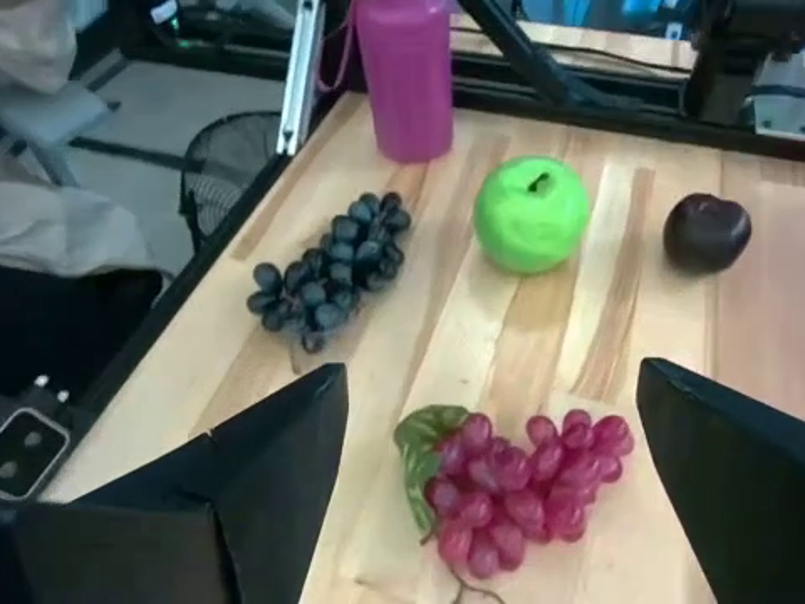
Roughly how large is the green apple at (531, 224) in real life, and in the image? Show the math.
Real size ≈ 8.0 cm
Opposite edges: (531, 156), (531, 272)
Apparent size = 272 - 156 = 116 px
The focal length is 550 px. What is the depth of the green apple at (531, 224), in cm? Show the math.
Distance = focal length × real size / apparent size = 550 × 8.0 / 116 = 37.9 cm
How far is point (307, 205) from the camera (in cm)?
46.3
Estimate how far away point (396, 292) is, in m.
0.402
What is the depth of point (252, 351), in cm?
37.4
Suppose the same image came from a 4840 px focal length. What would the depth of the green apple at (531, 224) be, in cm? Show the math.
Distance = focal length × real size / apparent size = 4840 × 8.0 / 116 = 333.8 cm
